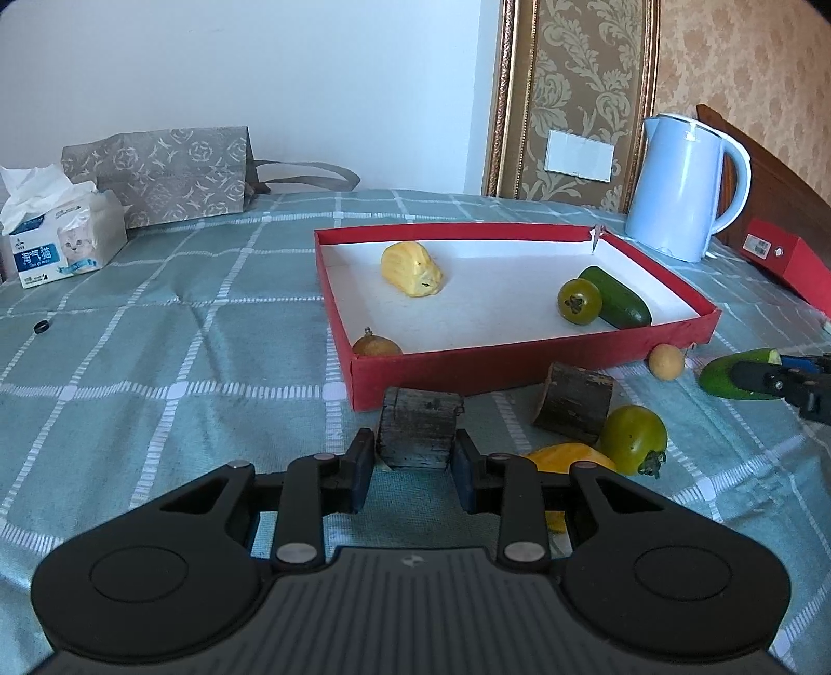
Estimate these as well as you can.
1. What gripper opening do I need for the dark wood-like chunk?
about 2.8 cm
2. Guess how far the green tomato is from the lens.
about 26.2 cm
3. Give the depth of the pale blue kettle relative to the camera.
about 46.6 cm
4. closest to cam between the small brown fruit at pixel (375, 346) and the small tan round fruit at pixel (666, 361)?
the small brown fruit
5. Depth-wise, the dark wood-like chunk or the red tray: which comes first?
the dark wood-like chunk
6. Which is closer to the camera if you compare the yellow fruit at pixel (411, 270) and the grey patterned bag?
the yellow fruit
